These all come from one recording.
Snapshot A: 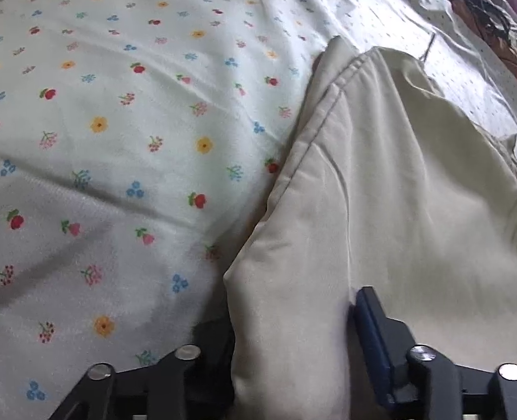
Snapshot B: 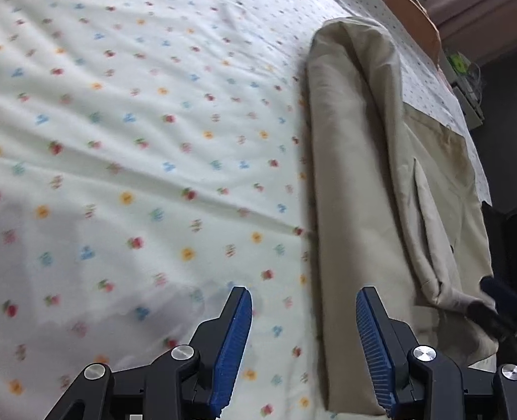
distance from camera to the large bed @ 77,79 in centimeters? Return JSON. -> {"answer_cm": 16.1}
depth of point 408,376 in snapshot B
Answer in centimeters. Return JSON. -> {"answer_cm": 6.5}
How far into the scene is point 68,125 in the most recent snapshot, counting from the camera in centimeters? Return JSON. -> {"answer_cm": 15.1}
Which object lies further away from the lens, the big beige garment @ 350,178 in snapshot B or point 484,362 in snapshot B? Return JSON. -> {"answer": "point 484,362 in snapshot B"}
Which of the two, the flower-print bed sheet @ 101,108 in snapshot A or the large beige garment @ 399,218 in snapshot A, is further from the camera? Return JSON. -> {"answer": "large beige garment"}
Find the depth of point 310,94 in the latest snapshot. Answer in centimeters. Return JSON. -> {"answer_cm": 28.7}
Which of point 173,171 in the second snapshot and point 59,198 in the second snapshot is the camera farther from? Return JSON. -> {"answer": "point 173,171 in the second snapshot"}
